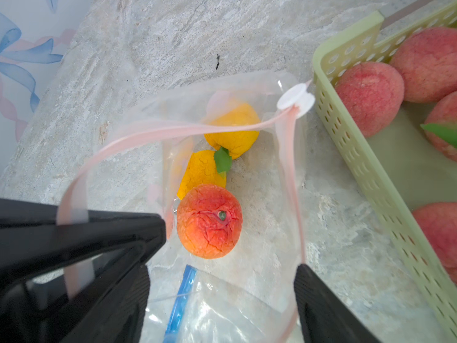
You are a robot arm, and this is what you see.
<question>Forward distance along the gripper's pointing direction, fingertips to the peach at (209, 221)?
1: 73 mm
2: 115 mm</question>
<answer>1</answer>
<question>Relative to the gripper, is the peach at (209, 221) on the left?
1: Yes
2: No</question>
<answer>1</answer>
